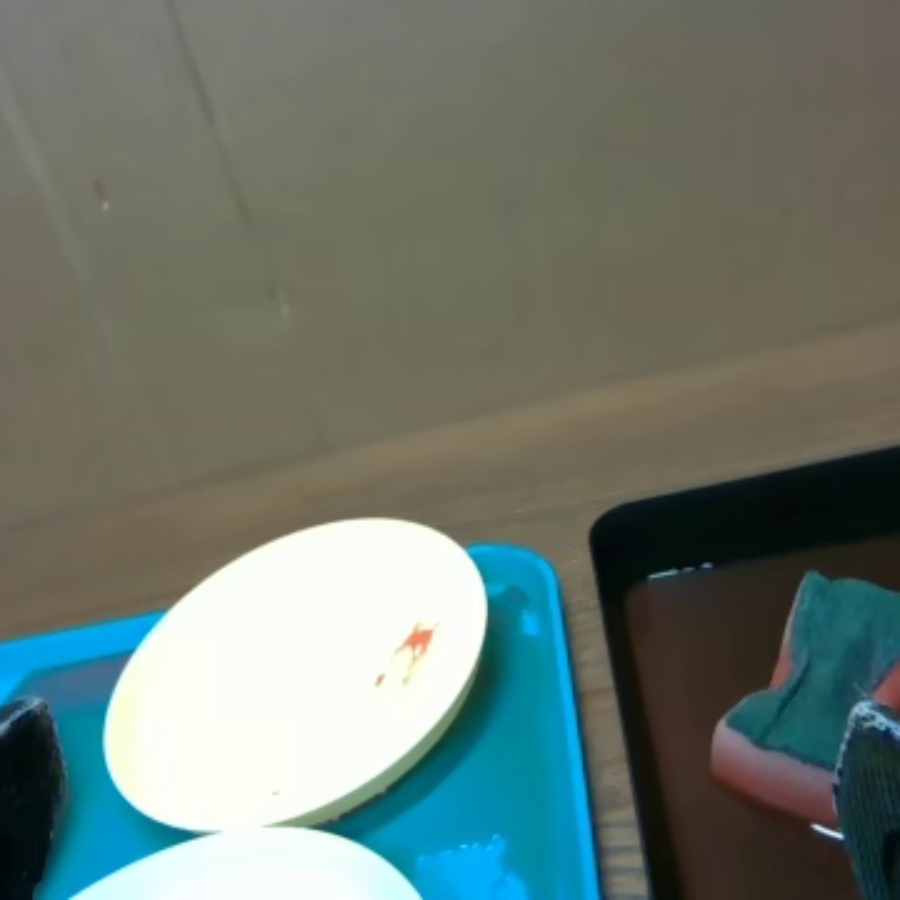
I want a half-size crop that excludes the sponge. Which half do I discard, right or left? right
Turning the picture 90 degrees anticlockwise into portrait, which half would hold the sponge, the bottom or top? top
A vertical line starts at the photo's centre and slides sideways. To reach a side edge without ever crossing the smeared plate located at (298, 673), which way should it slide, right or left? right
